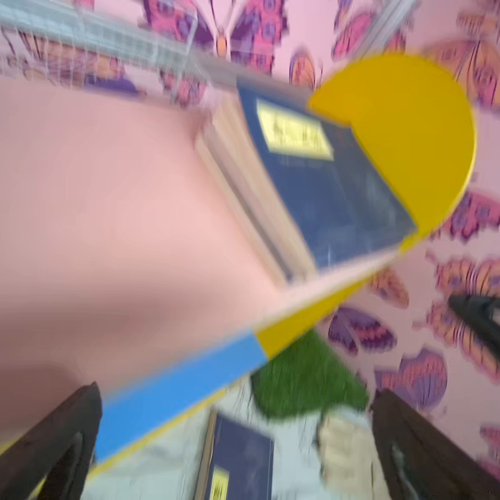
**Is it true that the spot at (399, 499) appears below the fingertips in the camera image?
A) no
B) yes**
B

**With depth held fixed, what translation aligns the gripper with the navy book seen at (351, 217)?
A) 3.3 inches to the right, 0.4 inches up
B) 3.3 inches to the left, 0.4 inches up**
A

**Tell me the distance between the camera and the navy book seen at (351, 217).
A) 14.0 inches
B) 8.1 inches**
B

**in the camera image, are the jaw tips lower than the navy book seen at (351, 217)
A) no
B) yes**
B

